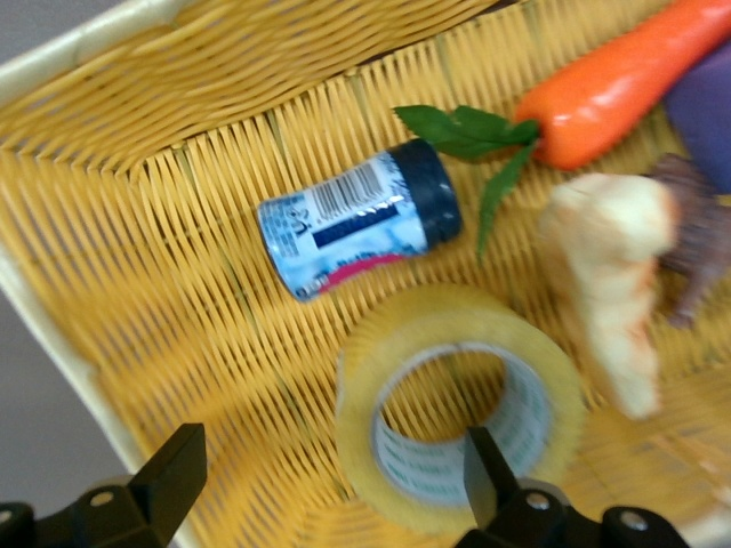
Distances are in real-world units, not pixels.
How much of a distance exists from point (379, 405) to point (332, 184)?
98mm

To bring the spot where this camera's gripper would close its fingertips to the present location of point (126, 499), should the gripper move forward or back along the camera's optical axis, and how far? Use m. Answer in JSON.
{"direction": "back", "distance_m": 0.059}

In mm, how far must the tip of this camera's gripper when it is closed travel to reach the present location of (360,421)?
30

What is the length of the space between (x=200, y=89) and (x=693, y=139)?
22.0 centimetres

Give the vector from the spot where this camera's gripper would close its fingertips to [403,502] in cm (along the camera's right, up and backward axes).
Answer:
(2.7, -4.6, -4.0)

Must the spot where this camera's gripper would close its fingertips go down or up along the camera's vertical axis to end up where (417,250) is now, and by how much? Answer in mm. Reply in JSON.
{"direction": "up", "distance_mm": 70}

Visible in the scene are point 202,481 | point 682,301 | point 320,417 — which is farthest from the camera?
point 320,417

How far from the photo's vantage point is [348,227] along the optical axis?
0.574 ft

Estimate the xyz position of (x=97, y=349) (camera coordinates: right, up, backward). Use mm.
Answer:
(-112, -31, -181)

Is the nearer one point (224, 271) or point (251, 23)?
point (251, 23)

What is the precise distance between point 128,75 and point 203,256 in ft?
0.29

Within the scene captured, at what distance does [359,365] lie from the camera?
19.0 centimetres

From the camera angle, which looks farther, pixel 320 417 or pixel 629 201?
pixel 320 417

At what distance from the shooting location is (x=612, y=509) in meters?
0.10

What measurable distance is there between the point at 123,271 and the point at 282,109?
0.10 metres

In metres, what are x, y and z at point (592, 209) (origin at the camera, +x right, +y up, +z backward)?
(0.079, 0.023, -0.154)

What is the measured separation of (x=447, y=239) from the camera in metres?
0.19

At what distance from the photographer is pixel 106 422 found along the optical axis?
179 mm

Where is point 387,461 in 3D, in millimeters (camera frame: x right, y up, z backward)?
(9, -88, -207)

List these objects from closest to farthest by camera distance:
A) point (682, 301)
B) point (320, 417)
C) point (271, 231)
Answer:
point (271, 231) < point (682, 301) < point (320, 417)

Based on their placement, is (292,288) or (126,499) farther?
(292,288)

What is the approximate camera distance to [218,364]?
9.08 inches

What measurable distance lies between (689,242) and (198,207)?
0.753 feet

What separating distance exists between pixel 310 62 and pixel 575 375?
177 millimetres

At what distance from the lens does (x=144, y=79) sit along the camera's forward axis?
162mm

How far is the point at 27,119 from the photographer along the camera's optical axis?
0.515 ft

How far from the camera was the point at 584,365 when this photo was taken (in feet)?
0.75
